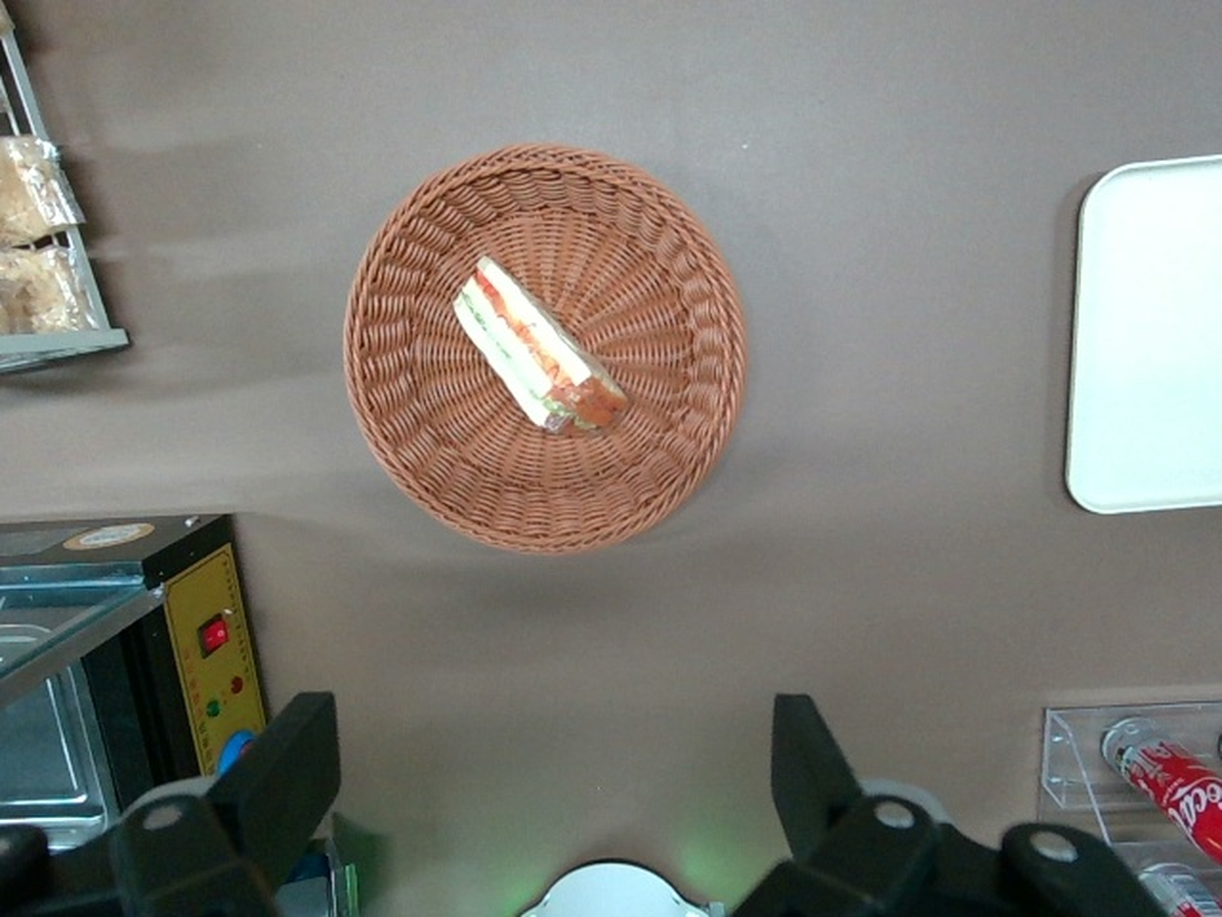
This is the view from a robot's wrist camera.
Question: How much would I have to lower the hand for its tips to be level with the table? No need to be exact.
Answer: 445 millimetres

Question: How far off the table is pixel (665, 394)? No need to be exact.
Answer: 17 millimetres

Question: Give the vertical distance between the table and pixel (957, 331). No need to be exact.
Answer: 0 millimetres

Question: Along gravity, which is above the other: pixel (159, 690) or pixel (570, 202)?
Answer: pixel (159, 690)

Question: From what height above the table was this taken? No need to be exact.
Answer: 590 millimetres

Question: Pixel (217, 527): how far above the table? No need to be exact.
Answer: 27 millimetres

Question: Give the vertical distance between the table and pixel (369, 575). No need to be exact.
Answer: 0 millimetres

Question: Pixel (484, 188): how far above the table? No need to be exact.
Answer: 42 millimetres

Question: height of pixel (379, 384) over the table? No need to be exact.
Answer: 38 millimetres

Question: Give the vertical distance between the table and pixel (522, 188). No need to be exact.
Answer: 34 millimetres

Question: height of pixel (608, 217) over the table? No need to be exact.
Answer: 17 millimetres

